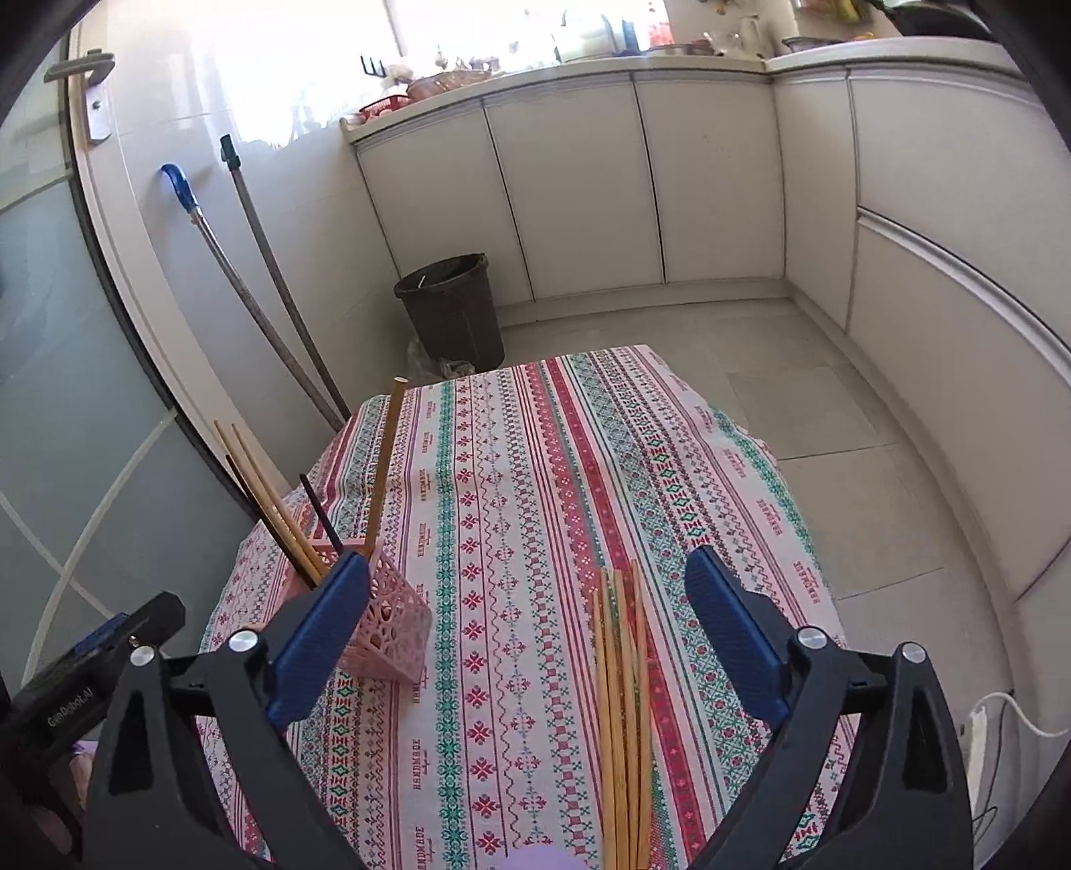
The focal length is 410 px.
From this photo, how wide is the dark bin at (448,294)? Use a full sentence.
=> The dark bin at (448,294) is roughly 0.214 meters across.
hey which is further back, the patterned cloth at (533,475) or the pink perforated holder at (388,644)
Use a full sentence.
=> Comparing the pink perforated holder at (388,644) and the patterned cloth at (533,475), the more distant object is the patterned cloth.
